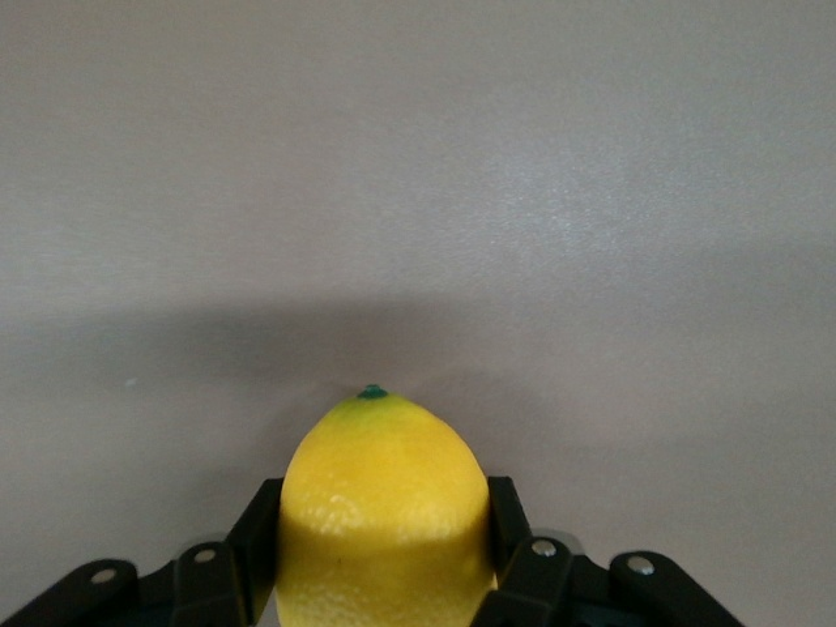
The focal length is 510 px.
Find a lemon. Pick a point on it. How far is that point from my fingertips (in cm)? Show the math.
Where the fingertips would meet: at (388, 499), depth ≈ 16.4 cm
Lemon: at (384, 506), depth ≈ 11.6 cm
Forward = object depth − fingertip depth = 11.6 − 16.4 = -4.8 cm
Right of the fingertips ≈ 0.2 cm
Down from the fingertips ≈ -1.6 cm
Total distance = √(forward² + right² + down²) = √((-4.8)² + 0.2² + (-1.6)²) = 5.1 cm
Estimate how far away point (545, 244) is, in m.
0.175
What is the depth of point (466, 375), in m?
0.178
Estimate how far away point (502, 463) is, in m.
0.180
